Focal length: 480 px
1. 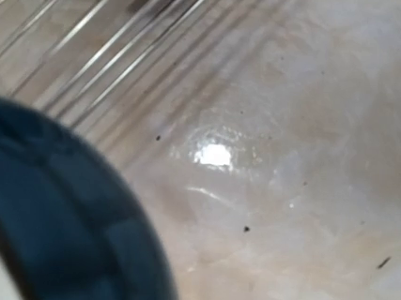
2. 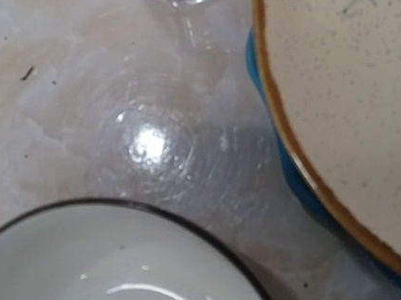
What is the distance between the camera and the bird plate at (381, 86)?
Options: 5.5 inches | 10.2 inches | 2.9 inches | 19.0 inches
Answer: 5.5 inches
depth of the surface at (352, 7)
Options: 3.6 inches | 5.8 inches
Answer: 5.8 inches
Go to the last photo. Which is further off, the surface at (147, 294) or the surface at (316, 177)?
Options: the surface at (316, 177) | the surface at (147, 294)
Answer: the surface at (147, 294)
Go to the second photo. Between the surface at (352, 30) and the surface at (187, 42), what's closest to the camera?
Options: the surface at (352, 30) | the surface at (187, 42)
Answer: the surface at (352, 30)
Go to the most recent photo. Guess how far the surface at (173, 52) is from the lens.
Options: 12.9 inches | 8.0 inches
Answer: 8.0 inches
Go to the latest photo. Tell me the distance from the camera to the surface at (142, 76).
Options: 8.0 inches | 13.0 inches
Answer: 8.0 inches
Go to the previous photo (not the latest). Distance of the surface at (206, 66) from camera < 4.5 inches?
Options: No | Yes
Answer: No
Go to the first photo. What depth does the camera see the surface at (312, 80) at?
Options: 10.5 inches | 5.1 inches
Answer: 10.5 inches
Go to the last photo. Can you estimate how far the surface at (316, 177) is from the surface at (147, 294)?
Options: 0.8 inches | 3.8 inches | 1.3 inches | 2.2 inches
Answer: 3.8 inches
